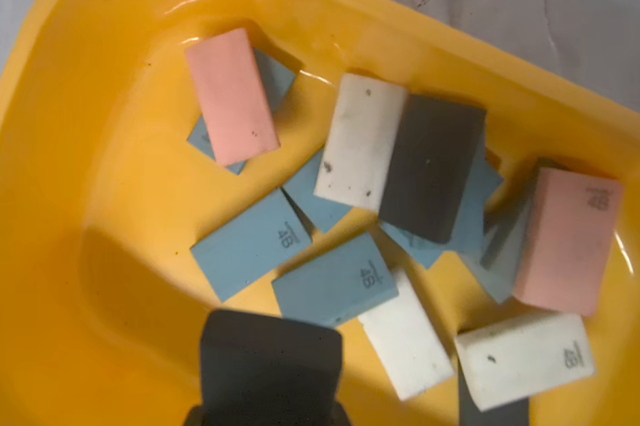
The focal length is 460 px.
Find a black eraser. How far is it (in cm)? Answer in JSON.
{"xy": [441, 129], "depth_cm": 15.3}
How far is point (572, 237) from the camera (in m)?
0.153
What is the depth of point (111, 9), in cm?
14.9
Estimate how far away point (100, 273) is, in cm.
19.8
